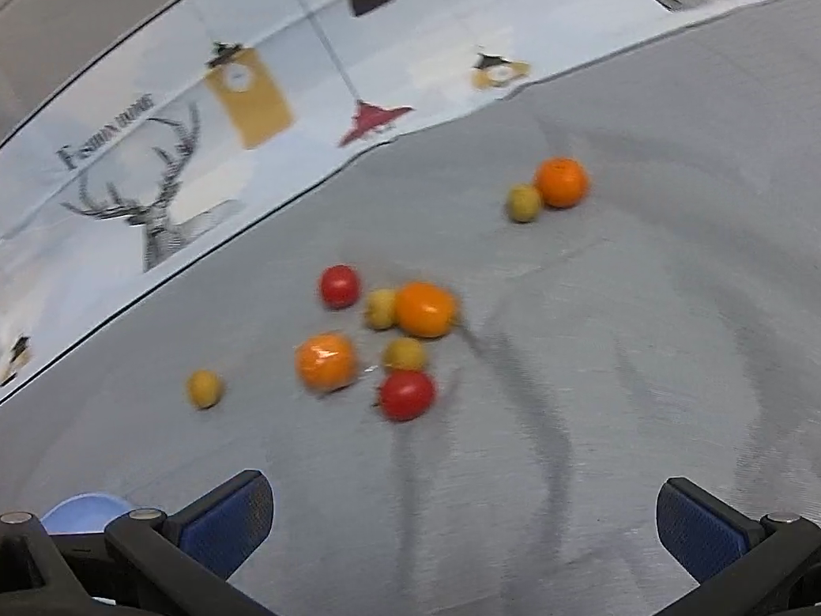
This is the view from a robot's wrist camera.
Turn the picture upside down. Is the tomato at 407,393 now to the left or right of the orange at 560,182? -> Right
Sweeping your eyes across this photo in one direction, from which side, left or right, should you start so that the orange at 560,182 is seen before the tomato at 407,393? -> Right
